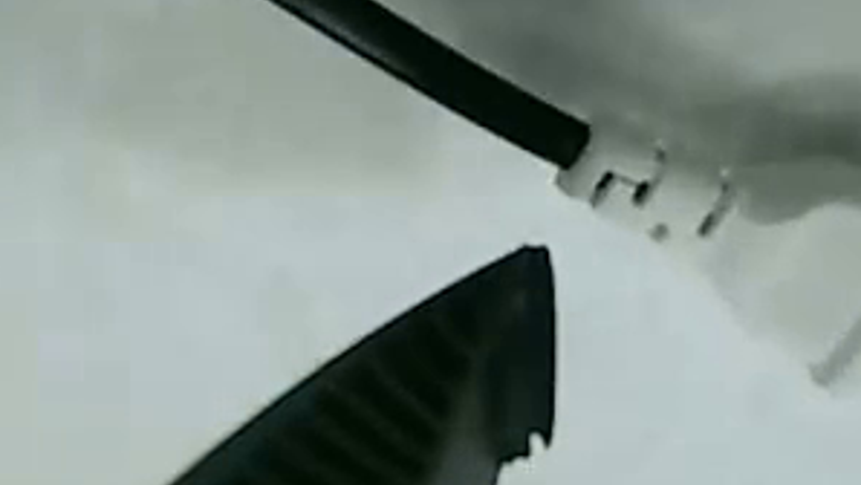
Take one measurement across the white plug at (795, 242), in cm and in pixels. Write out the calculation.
Real size ≈ 2.2 cm
Opposite edges: (741, 314), (853, 166)
Size in the image = sqrt((853 - 741)^2 + (314 - 166)^2) = 186 px
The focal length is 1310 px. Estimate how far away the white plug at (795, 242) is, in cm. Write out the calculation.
Distance = focal length * real size / size in the image = 1310 * 2.2 / 186 = 15.5 cm
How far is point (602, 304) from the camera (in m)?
0.161
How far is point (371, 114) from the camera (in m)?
0.145
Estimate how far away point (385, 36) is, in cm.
13.3
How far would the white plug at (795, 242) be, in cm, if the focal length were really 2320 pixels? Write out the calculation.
Distance = focal length * real size / size in the image = 2320 * 2.2 / 186 = 27.4 cm
